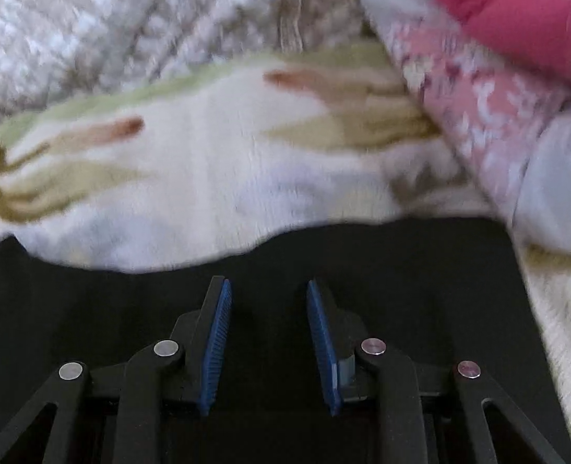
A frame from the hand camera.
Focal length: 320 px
- farther of the point at (x=426, y=45) and the point at (x=470, y=445): point at (x=426, y=45)
- depth excess of the point at (x=159, y=144) over the point at (x=454, y=278) (centimeters): 13
- closer to viewer the point at (x=358, y=22) vs the point at (x=261, y=455): point at (x=261, y=455)
- the point at (x=388, y=361) distance to camera (centimeters): 7
